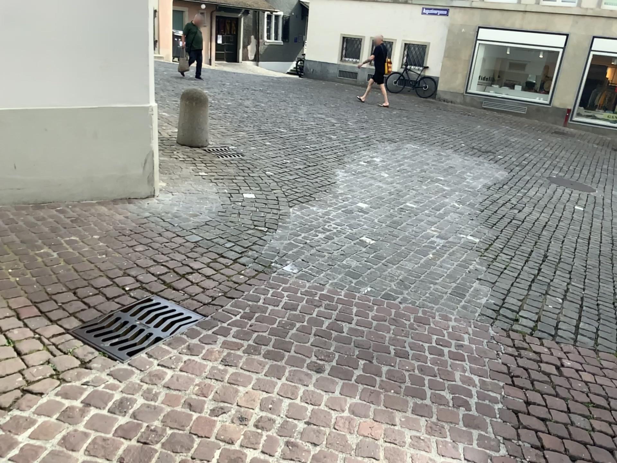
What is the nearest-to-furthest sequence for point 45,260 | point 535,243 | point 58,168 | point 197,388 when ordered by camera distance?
point 197,388 → point 45,260 → point 58,168 → point 535,243

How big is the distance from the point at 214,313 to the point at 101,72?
7.06ft

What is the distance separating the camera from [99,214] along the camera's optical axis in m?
3.79

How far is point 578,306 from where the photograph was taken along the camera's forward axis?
3664 millimetres

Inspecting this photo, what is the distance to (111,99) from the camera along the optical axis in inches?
152

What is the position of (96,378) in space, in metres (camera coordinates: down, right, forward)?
(0.61, -0.86, 2.11)

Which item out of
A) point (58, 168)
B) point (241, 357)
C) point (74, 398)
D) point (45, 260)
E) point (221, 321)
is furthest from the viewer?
point (58, 168)

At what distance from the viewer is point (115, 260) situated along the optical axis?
3.17 m

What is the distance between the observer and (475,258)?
4246 millimetres

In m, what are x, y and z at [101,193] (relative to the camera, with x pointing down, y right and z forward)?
(-0.31, -1.60, 4.04)

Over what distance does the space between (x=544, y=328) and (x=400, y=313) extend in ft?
3.17

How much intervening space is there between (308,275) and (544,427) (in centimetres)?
166

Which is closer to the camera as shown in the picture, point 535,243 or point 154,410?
point 154,410

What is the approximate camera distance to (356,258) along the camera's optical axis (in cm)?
383

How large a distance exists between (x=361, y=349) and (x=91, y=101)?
2.70 m

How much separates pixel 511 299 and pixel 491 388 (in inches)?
50.1

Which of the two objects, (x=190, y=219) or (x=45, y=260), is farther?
(x=190, y=219)

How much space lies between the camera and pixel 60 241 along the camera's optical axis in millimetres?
3264

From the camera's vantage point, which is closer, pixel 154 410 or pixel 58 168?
pixel 154 410

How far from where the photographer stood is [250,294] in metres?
3.02

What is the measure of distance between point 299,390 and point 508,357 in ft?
4.18

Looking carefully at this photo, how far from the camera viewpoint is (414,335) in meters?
2.84

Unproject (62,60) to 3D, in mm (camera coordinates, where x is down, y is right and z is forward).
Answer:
(-1197, -1682, 3568)
